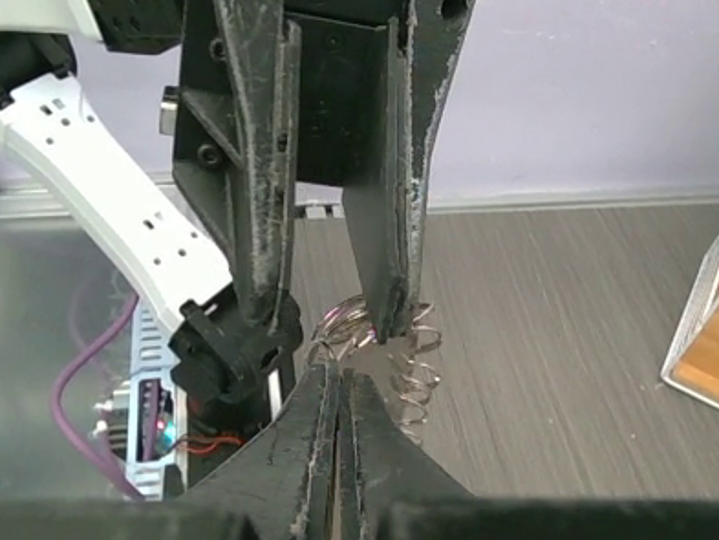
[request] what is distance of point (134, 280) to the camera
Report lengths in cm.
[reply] 49.9 centimetres.
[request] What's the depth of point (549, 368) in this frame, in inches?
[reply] 26.0 inches.
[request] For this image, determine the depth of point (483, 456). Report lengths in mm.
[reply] 590 millimetres.
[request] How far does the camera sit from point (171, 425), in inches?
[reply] 23.0 inches.
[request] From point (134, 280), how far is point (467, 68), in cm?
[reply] 43.2 centimetres.
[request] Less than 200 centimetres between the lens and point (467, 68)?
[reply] Yes.
